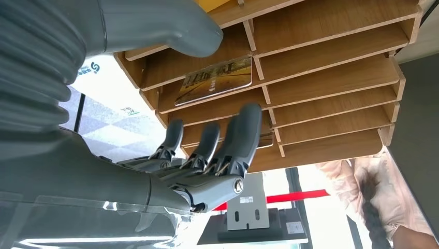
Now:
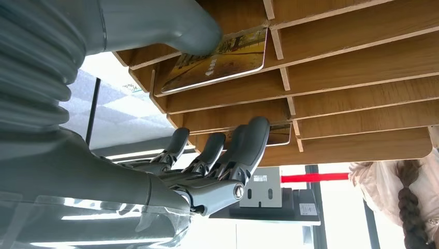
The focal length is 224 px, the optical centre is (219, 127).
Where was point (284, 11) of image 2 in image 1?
[262, 45]
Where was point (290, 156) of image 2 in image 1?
[273, 162]
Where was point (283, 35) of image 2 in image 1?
[262, 62]
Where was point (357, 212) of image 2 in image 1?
[342, 227]
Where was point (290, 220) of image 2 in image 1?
[278, 240]
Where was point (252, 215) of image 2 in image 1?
[240, 238]
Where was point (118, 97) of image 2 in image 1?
[98, 127]
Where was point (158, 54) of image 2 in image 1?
[165, 78]
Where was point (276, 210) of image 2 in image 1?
[264, 231]
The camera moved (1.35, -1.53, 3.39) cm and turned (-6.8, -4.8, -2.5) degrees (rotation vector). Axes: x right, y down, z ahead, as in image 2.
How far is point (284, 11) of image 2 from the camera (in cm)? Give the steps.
Same point in image 1: (262, 45)
Lens distortion: small
Without the rotation = (262, 45) rotated by (6.8, 4.8, 2.5) degrees = (289, 14)
Disparity in x = 289 - 284 = 5 px, too small to triangulate
Depth by eye ≈ 11.4 cm
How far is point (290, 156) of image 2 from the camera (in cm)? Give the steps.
Same point in image 1: (273, 162)
Lens distortion: small
Without the rotation = (273, 162) rotated by (6.8, 4.8, 2.5) degrees = (292, 138)
Disparity in y = 138 - 156 = -18 px
Pixels from centre = 138 - 127 = 11 px
Depth = (focal length · move down - pixels from centre · move ahead) / disparity = (224 · (-1.53) - 11 · 3.39) / (-18) = (-342.72 - 37.29) / (-18) = -380.01 / (-18) = 21.1 cm
